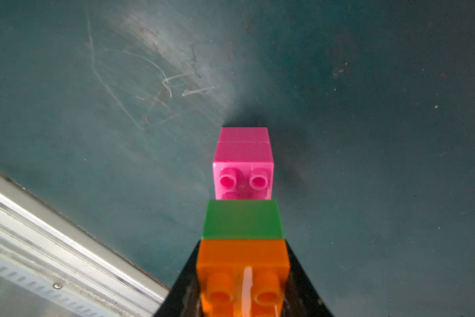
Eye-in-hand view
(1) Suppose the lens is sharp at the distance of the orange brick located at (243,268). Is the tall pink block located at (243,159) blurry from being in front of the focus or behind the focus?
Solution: behind the focus
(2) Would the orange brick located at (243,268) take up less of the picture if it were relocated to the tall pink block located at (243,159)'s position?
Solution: yes
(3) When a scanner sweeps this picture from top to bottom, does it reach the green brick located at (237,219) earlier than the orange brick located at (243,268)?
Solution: yes
